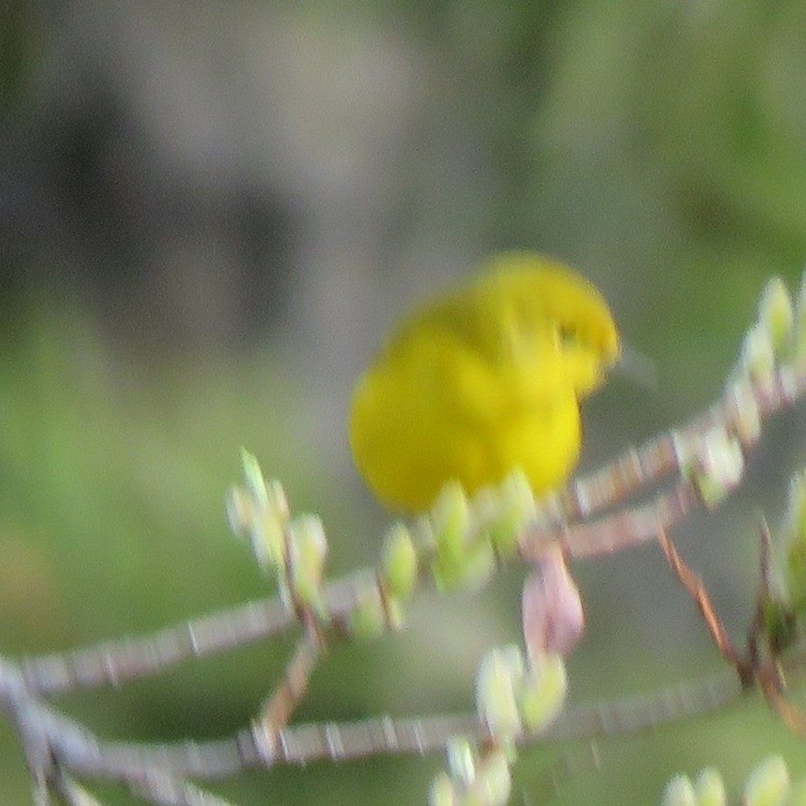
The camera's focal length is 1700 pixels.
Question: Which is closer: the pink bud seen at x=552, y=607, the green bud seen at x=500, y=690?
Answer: the green bud

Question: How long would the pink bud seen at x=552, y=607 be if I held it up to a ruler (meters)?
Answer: approx. 0.025 m

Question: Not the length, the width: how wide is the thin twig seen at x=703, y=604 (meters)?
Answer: approx. 0.004 m

